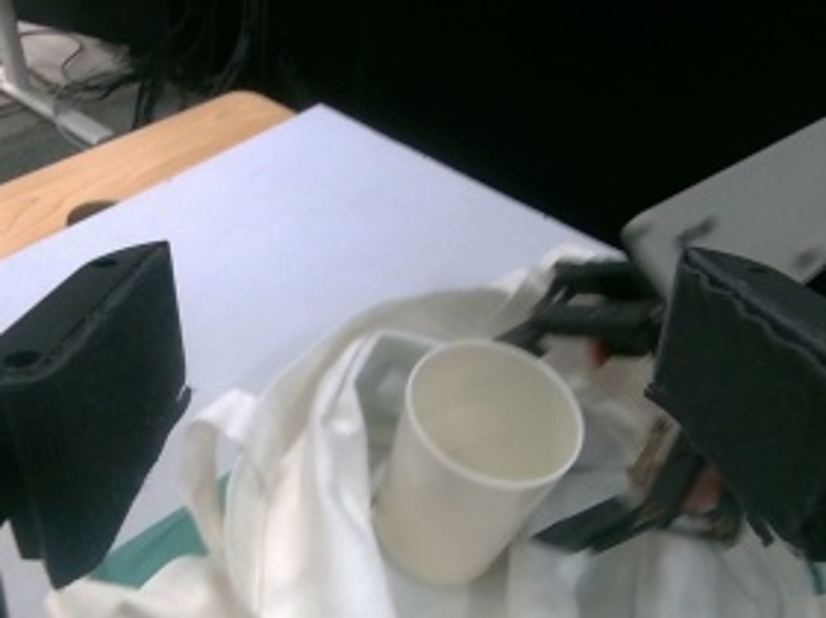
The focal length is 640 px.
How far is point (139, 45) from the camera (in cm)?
178.8
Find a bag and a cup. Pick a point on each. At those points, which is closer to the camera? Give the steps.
Bag: pixel (286, 613), depth ≈ 22.7 cm
Cup: pixel (489, 425), depth ≈ 30.0 cm
Depths: 22.7 < 30.0
Answer: bag
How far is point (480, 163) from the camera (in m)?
1.322
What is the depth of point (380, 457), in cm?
31.6
